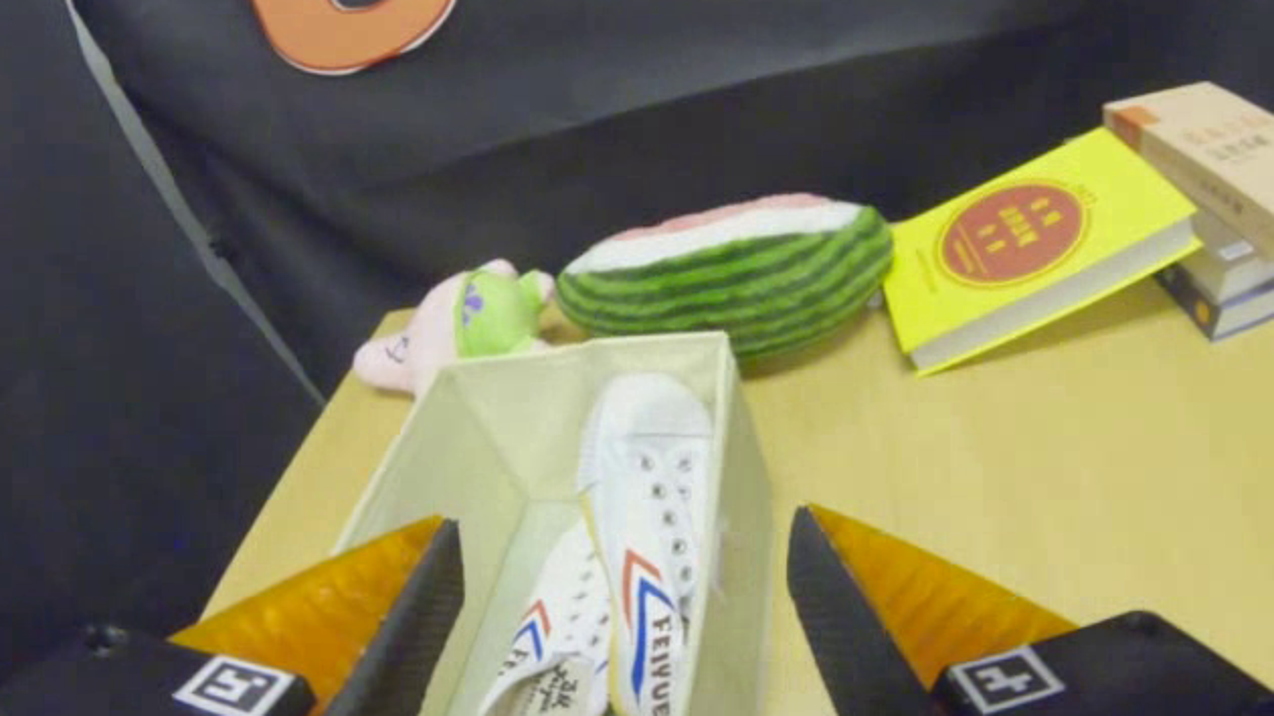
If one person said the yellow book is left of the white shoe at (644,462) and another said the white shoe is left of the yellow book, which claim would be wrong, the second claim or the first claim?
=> the first claim
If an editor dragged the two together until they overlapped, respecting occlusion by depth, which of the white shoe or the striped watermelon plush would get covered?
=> the striped watermelon plush
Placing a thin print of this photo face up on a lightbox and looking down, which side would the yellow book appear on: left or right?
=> right
